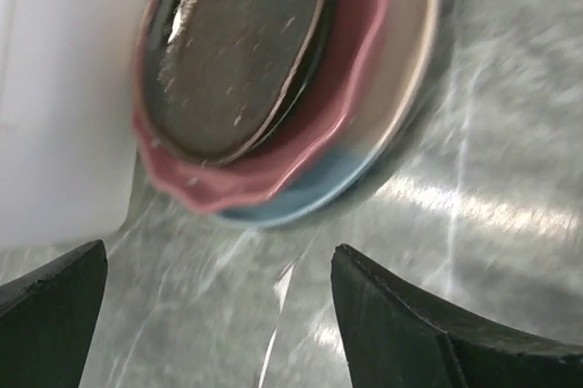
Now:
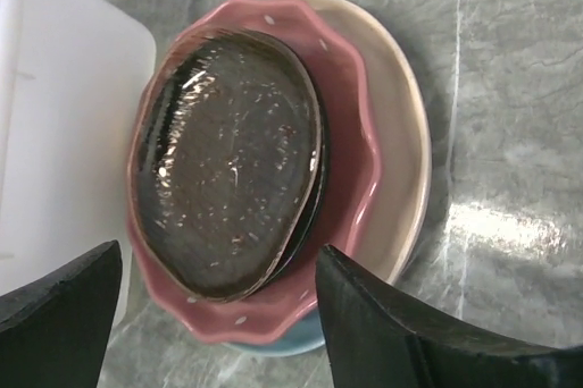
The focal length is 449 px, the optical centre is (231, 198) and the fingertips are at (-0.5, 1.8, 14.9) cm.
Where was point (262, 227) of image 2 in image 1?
[265, 90]
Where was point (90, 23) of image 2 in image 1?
out of view
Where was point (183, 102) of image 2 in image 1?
out of view
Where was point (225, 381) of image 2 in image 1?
[222, 268]
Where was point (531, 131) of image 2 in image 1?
out of view
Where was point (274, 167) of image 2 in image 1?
[279, 30]
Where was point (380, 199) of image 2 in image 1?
[384, 51]
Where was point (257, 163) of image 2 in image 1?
[262, 30]
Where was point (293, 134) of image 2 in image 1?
out of view
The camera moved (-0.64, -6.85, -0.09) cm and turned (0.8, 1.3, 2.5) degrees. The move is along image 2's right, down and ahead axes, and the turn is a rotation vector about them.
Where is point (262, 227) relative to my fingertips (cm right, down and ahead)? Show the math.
In image 1: (265, 90)
Lens distortion: small
With the camera's turn undone = (265, 90) rotated by (-0.8, -1.3, -2.5) degrees = (250, 96)
Shift in y = 96 - 227 = -131 px
Pixels from centre = 96 - 198 = -102 px
Depth = (focal length × move down - pixels from centre × move ahead) / shift = (449 × (-6.85) - (-102) × (-0.09)) / (-131) = (-3075.65 - 9.18) / (-131) = -3084.83 / (-131) = 23.5 cm
Right of the camera = (x - centre x) × depth / focal length = (262 - 231) × 23.5 / 449 = 1.6 cm
Down from the camera = (y - centre y) × depth / focal length = (227 - 198) × 23.5 / 449 = 1.5 cm
From the fingertips = (right, down, depth) - fingertips = (1.6, 1.5, 23.5) - (-0.5, 1.8, 14.9) = (2.1, -0.3, 8.6) cm
If I closed now, would that point be between the fingertips? no
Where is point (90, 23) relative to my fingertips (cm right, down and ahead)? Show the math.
In image 1: out of view, so can't triangulate
Estimated depth ≈ 30.3 cm
Right of the camera = (x - centre x) × depth / focal length = (90 - 231) × 30.3 / 449 = -9.5 cm
Down from the camera = (y - centre y) × depth / focal length = (23 - 198) × 30.3 / 449 = -11.8 cm
From the fingertips = (right, down, depth) - fingertips = (-9.5, -11.8, 30.3) - (-0.5, 1.8, 14.9) = (-9.0, -13.6, 15.4) cm
If I closed now, would that point be between the fingertips? no
